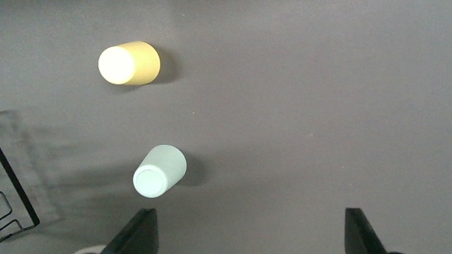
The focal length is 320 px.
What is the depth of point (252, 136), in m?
0.586
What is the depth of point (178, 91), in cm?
57.2
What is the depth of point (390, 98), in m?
0.574
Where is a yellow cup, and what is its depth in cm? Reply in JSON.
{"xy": [130, 64], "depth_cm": 47.6}
